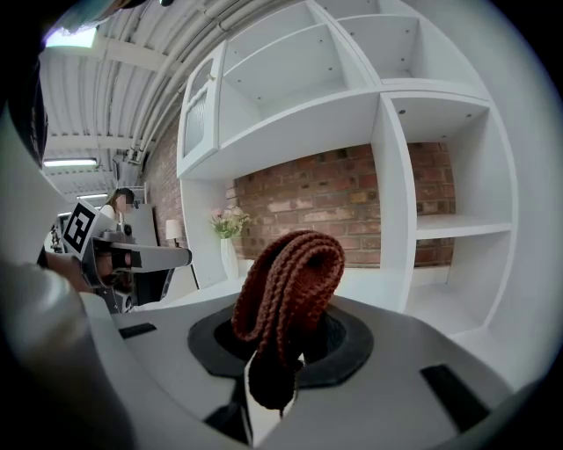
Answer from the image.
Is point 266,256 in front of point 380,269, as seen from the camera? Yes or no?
yes
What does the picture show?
A wide-angle wrist-camera view of a gripper holding a folded brown knitted cloth in front of white shelving with a brick-patterned back.
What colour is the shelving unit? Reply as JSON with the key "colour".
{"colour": "white"}
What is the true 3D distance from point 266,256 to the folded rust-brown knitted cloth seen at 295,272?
1.8 cm
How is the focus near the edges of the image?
Blurry, with dark corners.
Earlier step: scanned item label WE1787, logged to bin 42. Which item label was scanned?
WE1787
